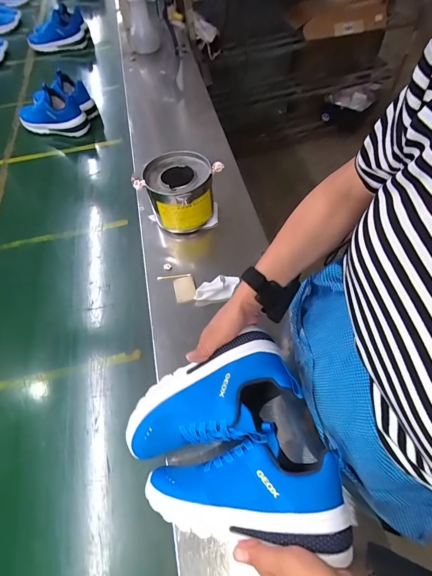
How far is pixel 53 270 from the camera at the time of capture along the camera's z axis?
0.672 meters

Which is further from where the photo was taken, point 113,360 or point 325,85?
point 325,85

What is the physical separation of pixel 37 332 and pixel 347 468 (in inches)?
22.78

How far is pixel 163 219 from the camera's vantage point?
0.682m

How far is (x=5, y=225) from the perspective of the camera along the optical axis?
0.954 metres

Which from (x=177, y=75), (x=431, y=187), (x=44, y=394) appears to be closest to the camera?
(x=431, y=187)

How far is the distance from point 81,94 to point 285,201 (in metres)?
0.994

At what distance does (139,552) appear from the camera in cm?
42.5

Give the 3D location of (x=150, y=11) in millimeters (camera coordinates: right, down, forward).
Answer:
(-226, -950, 1087)

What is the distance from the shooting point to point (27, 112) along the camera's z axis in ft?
3.176

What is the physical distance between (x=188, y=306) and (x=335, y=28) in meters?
1.489

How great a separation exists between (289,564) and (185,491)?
0.416 ft

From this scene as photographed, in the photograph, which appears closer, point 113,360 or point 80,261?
point 113,360

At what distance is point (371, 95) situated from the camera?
175.2 centimetres

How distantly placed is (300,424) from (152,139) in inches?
48.51

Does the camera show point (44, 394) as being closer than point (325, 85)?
Yes

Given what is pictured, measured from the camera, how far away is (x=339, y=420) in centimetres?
38.0

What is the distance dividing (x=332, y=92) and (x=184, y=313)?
1.789 metres

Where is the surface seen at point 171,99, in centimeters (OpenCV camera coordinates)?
(-18.2, -76.6, 128.3)

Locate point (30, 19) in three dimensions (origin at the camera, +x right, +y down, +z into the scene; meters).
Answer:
(-0.959, -1.384, 1.632)

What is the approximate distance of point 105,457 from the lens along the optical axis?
495mm

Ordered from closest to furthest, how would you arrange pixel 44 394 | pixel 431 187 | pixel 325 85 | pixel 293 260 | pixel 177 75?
pixel 431 187
pixel 293 260
pixel 44 394
pixel 177 75
pixel 325 85

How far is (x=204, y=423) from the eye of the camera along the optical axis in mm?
384
